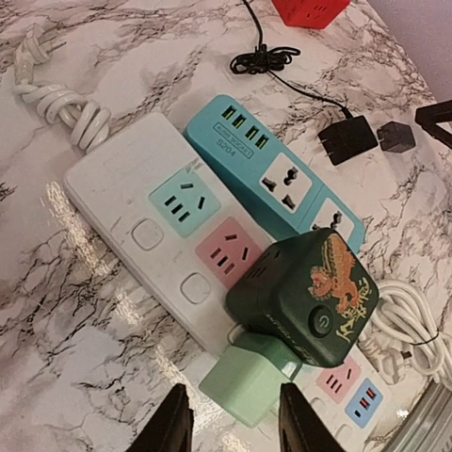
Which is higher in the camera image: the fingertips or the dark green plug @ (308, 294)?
the dark green plug @ (308, 294)
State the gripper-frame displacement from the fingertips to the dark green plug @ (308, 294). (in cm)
3.4 cm to the right, 0.2 cm up, 5.5 cm forward
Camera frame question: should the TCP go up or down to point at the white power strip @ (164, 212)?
up
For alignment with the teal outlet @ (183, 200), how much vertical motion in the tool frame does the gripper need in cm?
2.6 cm up
